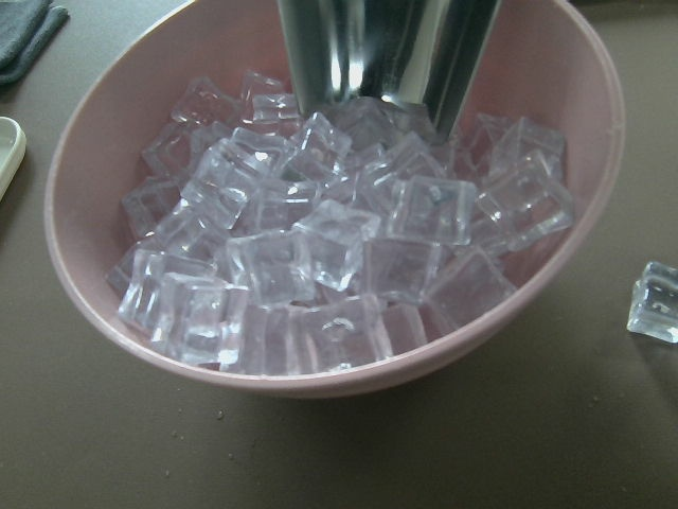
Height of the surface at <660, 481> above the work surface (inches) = 0.0
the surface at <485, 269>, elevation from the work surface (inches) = 2.7
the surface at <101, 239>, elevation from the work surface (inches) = 2.7
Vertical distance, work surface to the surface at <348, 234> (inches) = 2.7
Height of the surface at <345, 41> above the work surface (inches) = 3.4
